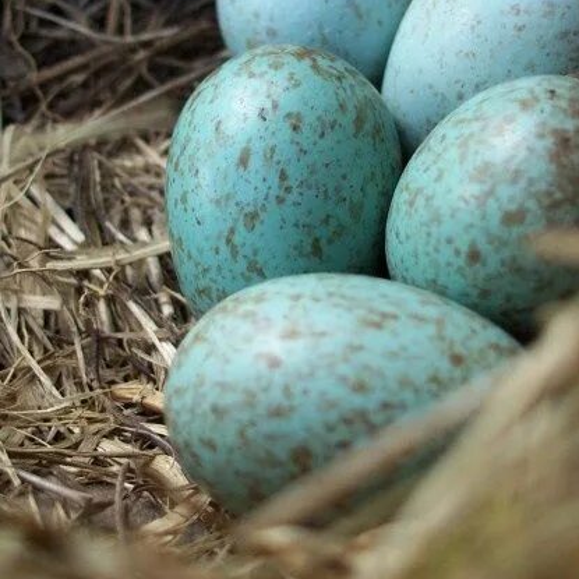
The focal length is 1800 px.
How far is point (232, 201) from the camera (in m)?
0.182
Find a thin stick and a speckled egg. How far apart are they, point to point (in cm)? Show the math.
Thin stick: pixel (369, 459), depth ≈ 13.1 cm
Speckled egg: pixel (313, 374), depth ≈ 15.4 cm
Gap in the image plane ≈ 0.6 cm
Depth gap = 15.4 − 13.1 = 2.3 cm
Straight-line distance = √(gap in the image plane² + depth gap²) = √(0.6² + 2.3²) = 2.4 cm
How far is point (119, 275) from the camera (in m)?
0.208
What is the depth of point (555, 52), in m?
0.185
